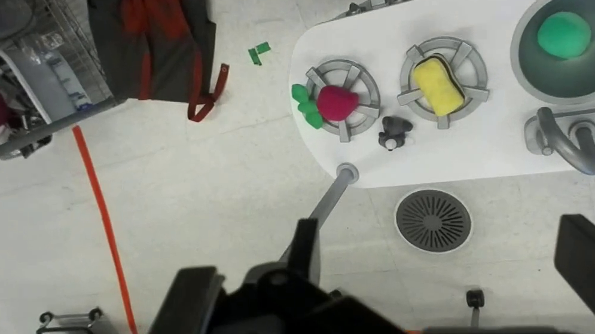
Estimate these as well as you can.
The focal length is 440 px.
which is smaller irl, the burner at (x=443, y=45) or the yellow toy sponge Answer: The yellow toy sponge
Imagine someone sliding the yellow toy sponge over to the faucet. Right or left, in the image? Answer: Right
quick one: does the faucet move right or left to get to the burner? Answer: Left
Keeping the small grey toy where it is, which way must the faucet be moved to reach it, right or left? Answer: Left
Toward the faucet in the image: is the burner moved up or down? Answer: Down
